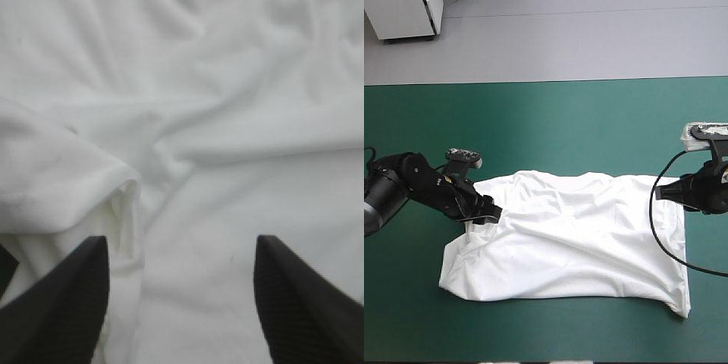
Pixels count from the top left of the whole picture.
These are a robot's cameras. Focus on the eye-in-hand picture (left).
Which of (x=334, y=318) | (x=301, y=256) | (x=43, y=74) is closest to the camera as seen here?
(x=334, y=318)

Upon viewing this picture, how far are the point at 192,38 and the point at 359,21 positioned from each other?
0.399 feet

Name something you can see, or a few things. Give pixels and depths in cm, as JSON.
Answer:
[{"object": "white T-shirt", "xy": [245, 113], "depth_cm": 23.8}]

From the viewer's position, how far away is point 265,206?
0.251 meters

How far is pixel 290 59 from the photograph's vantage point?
0.243m

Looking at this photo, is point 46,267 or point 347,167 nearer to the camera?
point 46,267

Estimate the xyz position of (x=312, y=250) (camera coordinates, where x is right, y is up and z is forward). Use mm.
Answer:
(91, -47, 266)

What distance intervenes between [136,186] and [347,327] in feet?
0.526

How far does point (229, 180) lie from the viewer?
24.1cm

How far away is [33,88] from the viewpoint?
0.197 metres

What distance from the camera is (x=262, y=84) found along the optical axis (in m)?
0.237

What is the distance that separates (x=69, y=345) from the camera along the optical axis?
0.085m

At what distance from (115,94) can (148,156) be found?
0.132 feet

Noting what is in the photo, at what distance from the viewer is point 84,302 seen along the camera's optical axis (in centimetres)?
9.5

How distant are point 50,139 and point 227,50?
117 mm

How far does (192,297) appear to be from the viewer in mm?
241

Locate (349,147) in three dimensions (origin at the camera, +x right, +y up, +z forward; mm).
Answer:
(119, 25, 267)

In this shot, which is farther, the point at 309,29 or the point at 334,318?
the point at 309,29
